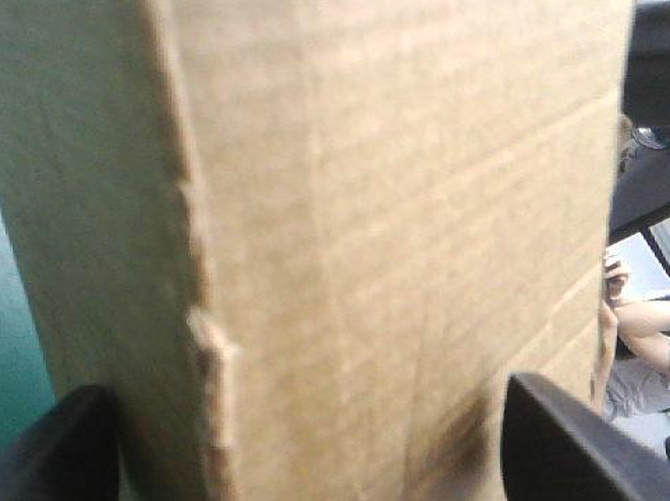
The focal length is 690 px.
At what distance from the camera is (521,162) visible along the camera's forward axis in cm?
11.5

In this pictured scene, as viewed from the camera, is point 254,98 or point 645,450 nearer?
point 254,98

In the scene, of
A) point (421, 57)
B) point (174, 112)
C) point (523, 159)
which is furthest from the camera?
point (523, 159)

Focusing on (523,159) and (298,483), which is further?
(523,159)

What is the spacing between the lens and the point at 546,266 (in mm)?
131

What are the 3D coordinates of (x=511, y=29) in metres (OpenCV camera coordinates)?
(0.026, -0.033, 0.104)

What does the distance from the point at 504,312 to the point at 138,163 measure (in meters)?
0.07

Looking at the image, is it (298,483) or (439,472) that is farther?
(439,472)

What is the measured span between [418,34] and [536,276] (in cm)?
5.8

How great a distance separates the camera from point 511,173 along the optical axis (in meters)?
0.11

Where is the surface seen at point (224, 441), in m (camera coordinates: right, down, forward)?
(-0.013, 0.023, 0.082)

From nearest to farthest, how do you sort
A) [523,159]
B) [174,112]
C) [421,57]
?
[174,112] → [421,57] → [523,159]

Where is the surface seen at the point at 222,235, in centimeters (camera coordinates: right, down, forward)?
(-1.2, -0.2, 7.4)

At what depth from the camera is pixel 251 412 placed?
0.273 ft

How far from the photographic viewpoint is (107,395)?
0.11 m

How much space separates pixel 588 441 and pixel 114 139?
7.2 cm

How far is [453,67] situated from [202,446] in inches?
2.36

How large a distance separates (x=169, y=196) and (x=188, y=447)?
3.6 centimetres

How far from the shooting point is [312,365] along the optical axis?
3.49 inches

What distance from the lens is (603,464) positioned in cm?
8.8

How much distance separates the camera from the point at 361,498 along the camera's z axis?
104 millimetres

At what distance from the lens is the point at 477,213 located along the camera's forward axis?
0.356 ft
